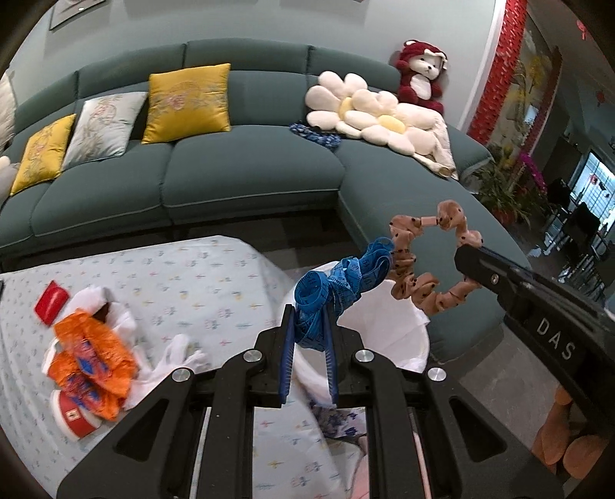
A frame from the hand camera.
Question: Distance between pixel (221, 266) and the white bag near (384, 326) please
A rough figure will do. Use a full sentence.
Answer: A straight line from pixel (221, 266) to the white bag near (384, 326) would be 352 mm long.

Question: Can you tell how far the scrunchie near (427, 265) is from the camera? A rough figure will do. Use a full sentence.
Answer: Relative to the camera, the scrunchie near (427, 265) sits at a depth of 597 mm.

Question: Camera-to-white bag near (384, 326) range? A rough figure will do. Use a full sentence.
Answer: The range from the camera to the white bag near (384, 326) is 464 mm.

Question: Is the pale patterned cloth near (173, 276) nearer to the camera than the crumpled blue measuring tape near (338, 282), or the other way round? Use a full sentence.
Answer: In the comparison between the crumpled blue measuring tape near (338, 282) and the pale patterned cloth near (173, 276), the closer to the camera is the crumpled blue measuring tape.

